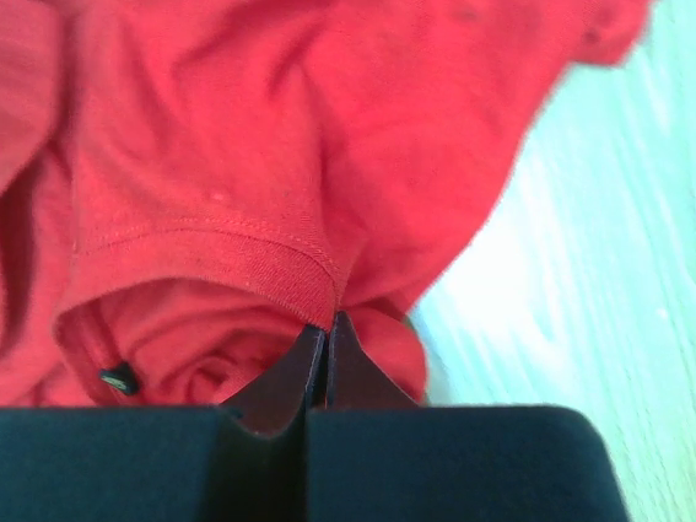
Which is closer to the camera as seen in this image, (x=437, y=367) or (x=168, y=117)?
(x=168, y=117)

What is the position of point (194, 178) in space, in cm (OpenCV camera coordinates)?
(-5.1, -2.8, 16.1)

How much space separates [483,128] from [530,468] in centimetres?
17.8

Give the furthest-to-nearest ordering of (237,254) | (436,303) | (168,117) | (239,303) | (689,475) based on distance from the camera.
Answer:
(689,475) → (436,303) → (239,303) → (168,117) → (237,254)

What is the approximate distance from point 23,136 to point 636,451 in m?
0.327

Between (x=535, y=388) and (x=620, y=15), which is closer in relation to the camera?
(x=620, y=15)

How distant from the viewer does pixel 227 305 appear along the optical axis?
199 millimetres

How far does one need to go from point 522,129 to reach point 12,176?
20.7 cm

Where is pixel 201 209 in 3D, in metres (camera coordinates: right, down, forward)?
(-0.046, -0.016, 0.152)

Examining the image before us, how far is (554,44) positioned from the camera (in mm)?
174

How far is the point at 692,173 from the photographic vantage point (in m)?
0.208

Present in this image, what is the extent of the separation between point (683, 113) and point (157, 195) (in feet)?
0.697

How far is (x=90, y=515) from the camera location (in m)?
0.030

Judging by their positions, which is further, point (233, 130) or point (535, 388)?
point (535, 388)

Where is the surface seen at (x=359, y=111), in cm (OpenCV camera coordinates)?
(0.4, -6.1, 19.5)

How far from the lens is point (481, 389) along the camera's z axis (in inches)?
9.64

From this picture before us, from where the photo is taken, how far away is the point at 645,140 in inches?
8.05

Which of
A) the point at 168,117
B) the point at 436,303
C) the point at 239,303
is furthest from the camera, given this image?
the point at 436,303

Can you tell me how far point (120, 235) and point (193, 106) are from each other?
0.054 meters

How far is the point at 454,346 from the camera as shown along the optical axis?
0.238m

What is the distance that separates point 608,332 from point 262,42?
0.204 m

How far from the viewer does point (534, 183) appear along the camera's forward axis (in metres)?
0.212

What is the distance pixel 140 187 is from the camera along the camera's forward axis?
0.528 feet
